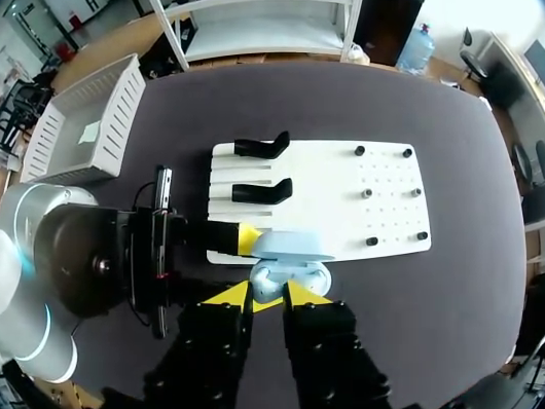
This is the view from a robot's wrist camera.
In the real scene, the board seen at (369,219) and point (167,133) are separated by 13 in, point to point.
Point (277,58) appears at a camera distance of 51 in.
Comparing how far point (167,133) and the open case seen at (288,246) are from the camera, the farther is point (167,133).
Point (363,300) sits 9 in from the camera.
Of point (219,48) and point (395,199), the one farther from the camera is point (219,48).
